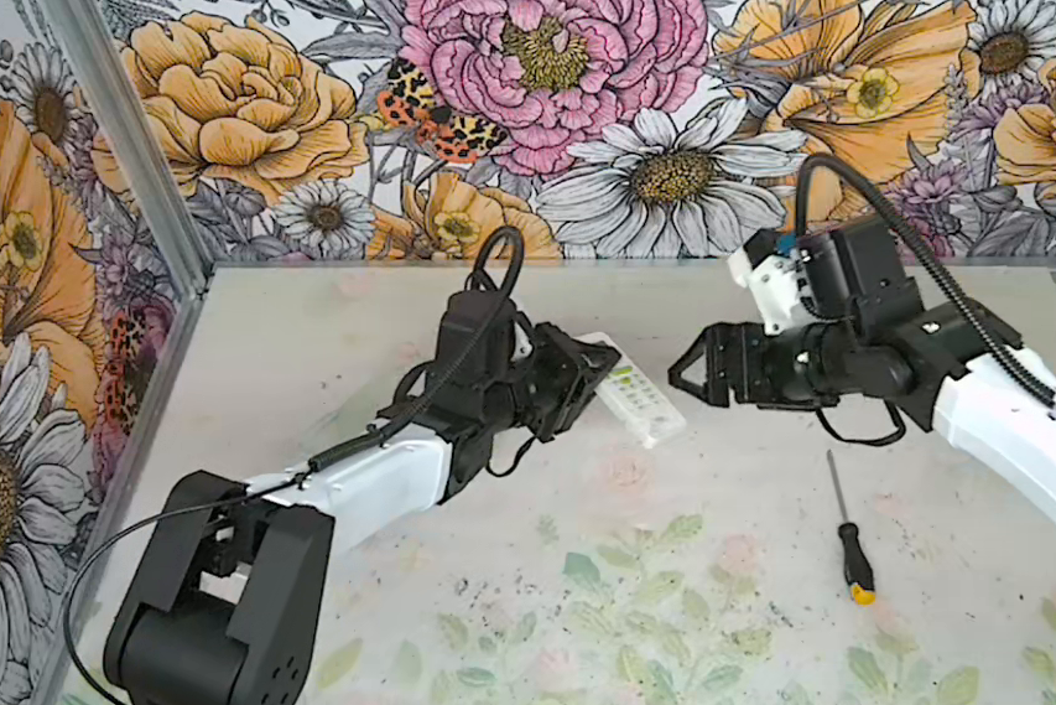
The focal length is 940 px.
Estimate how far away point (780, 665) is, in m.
0.904
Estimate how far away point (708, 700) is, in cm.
88.3
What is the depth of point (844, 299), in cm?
66.8
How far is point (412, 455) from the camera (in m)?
0.659
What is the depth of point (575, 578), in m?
0.963
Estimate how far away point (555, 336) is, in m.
0.846
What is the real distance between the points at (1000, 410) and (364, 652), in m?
0.638
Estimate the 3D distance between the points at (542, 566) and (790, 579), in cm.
25.5
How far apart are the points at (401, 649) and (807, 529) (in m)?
0.430
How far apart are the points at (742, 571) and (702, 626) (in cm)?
7.1
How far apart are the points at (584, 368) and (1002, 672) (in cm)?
49.5
